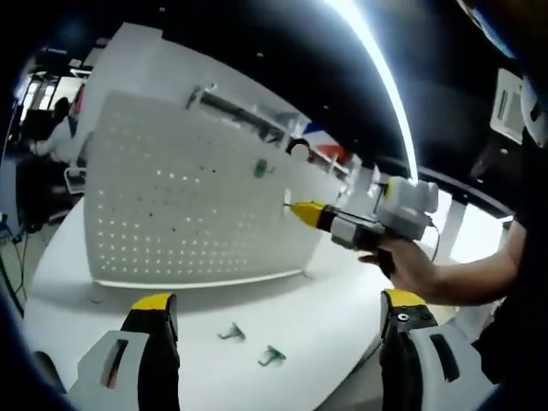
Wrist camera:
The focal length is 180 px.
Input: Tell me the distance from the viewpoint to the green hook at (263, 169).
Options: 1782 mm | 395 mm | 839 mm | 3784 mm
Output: 395 mm
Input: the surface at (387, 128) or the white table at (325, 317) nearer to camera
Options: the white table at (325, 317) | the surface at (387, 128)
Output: the white table at (325, 317)
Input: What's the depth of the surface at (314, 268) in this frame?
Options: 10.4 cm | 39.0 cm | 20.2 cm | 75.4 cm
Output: 75.4 cm
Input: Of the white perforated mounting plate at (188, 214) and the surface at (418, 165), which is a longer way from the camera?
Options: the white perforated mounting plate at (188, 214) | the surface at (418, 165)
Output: the surface at (418, 165)
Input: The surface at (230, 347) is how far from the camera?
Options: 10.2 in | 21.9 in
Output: 10.2 in
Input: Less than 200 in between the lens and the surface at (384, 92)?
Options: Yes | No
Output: Yes
